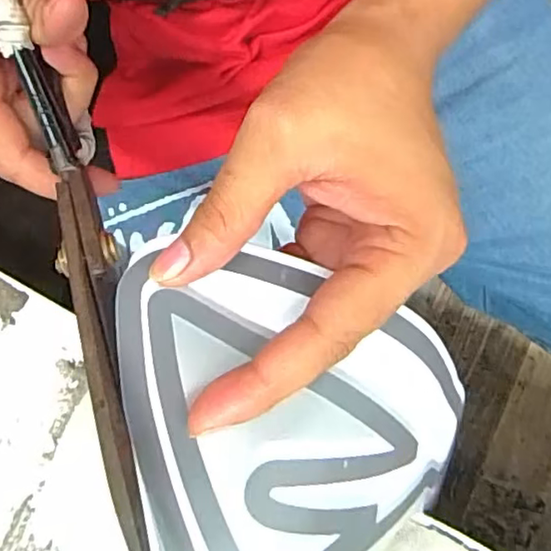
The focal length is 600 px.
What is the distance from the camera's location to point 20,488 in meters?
0.259

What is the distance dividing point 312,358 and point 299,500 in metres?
0.043

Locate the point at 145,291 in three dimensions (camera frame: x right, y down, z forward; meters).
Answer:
(-0.042, 0.004, 0.197)

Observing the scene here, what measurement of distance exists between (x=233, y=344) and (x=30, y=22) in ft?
0.444

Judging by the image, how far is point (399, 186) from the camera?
177mm

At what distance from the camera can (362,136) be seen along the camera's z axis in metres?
0.177

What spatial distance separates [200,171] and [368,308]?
0.246 m

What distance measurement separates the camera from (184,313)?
7.73 inches

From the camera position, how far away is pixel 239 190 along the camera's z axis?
0.589 feet

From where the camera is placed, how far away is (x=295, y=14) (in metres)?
0.350

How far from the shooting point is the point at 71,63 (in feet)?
0.807

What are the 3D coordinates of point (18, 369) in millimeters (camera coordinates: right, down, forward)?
(-111, 39, 265)

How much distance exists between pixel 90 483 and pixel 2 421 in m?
0.046

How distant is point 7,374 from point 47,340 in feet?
0.070

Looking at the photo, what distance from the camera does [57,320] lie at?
0.877 feet

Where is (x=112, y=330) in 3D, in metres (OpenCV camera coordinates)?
(-0.052, 0.017, 0.193)

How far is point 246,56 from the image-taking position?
0.359 metres

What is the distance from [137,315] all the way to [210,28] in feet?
0.718
